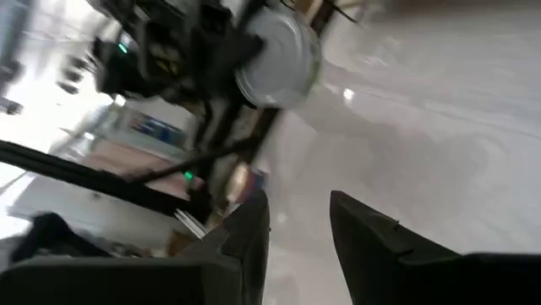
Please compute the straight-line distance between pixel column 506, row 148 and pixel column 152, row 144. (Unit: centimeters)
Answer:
388.7
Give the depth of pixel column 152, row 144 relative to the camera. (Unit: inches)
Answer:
143.6
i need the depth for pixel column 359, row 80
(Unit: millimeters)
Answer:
410
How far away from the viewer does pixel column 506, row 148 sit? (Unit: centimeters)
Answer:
19.8
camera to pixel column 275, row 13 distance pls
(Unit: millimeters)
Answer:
240
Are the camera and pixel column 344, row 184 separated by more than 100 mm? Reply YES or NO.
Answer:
YES
